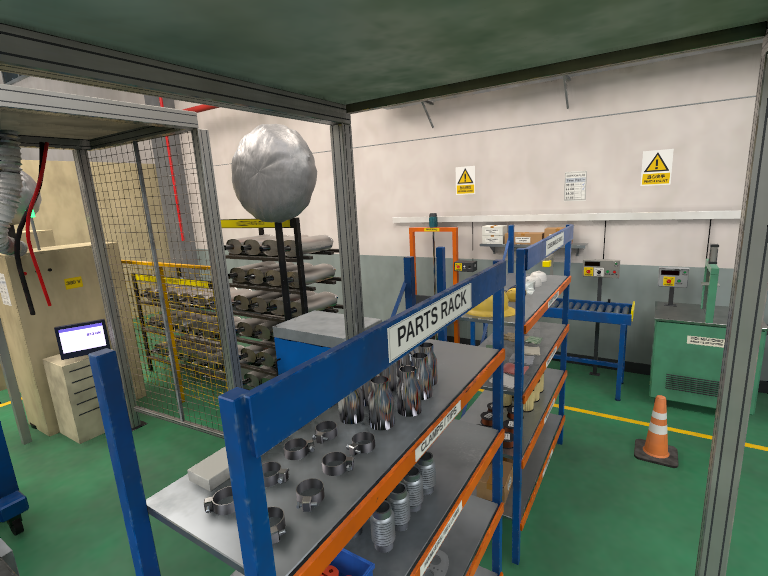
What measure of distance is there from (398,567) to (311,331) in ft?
6.01

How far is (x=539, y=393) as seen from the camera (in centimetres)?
273.2

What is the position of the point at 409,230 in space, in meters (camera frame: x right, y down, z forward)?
(0.318, -0.717, 5.277)

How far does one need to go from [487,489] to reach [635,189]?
129.30 inches

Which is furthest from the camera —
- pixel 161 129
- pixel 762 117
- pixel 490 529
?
pixel 161 129

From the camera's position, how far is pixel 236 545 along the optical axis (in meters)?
0.80

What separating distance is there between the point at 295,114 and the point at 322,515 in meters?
1.53

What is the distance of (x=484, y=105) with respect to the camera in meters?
4.69

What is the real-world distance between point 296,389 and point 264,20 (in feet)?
3.01

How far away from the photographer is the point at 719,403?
4.855 ft

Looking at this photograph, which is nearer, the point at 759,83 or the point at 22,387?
the point at 759,83

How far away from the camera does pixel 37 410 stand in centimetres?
384.0

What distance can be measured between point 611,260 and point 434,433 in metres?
3.69

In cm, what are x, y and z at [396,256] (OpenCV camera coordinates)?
(16.9, -42.6, 571.3)

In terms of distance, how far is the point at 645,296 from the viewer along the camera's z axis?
4248mm

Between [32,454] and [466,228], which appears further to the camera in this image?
[466,228]

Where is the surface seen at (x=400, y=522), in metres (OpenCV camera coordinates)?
(0.049, 0.700, 1.262)

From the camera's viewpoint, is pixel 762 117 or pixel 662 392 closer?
pixel 762 117

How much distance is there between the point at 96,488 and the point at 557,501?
3221mm

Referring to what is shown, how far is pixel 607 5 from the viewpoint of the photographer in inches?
42.15

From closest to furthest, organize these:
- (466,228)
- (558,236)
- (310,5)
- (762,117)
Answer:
(310,5) < (762,117) < (558,236) < (466,228)

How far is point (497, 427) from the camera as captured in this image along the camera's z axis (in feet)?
5.85

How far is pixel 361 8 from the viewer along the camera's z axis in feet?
3.32
